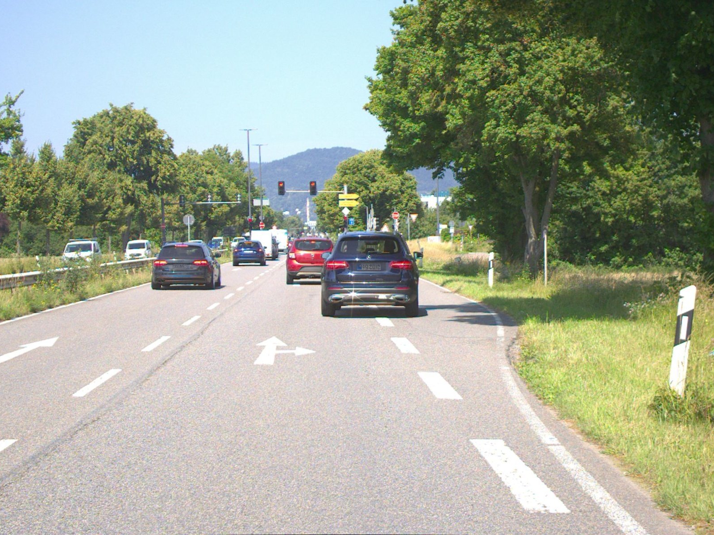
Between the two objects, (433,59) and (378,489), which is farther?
(433,59)

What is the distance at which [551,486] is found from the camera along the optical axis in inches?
374

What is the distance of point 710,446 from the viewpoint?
10.9 m

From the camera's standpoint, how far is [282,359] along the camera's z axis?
760 inches

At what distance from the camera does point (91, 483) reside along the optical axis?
31.3 feet

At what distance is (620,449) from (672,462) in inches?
36.6

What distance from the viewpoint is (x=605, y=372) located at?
1722 cm

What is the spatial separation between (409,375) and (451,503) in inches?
332

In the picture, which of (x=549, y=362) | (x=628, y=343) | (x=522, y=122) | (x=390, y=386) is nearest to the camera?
(x=390, y=386)

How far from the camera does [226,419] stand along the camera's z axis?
41.9 ft

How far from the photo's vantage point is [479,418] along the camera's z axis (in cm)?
1309

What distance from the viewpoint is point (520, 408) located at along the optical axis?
548 inches

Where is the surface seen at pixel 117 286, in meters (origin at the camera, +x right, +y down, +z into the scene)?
(-6.54, 0.53, 41.65)

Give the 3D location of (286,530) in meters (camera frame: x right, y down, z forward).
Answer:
(-0.37, 1.37, 8.01)

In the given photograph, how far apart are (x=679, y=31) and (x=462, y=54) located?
63.8ft

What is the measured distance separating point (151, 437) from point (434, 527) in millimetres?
3939

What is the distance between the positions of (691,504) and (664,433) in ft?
9.98

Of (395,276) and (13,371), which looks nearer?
(13,371)

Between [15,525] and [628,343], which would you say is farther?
[628,343]

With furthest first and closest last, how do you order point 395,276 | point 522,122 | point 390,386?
point 522,122
point 395,276
point 390,386

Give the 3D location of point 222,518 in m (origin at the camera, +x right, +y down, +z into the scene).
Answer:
(-0.74, 1.38, 8.43)

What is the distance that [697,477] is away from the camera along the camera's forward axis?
952 centimetres

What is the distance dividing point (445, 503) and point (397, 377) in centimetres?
820
